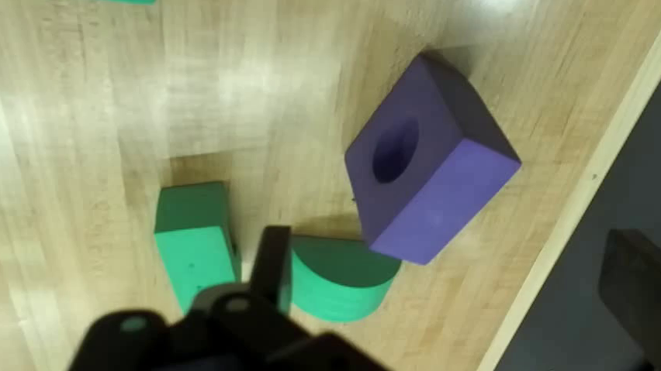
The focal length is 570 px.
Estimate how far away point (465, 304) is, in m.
0.460
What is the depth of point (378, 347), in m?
0.479
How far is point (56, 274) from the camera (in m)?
0.363
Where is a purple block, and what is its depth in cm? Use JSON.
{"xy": [444, 194], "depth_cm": 26.4}
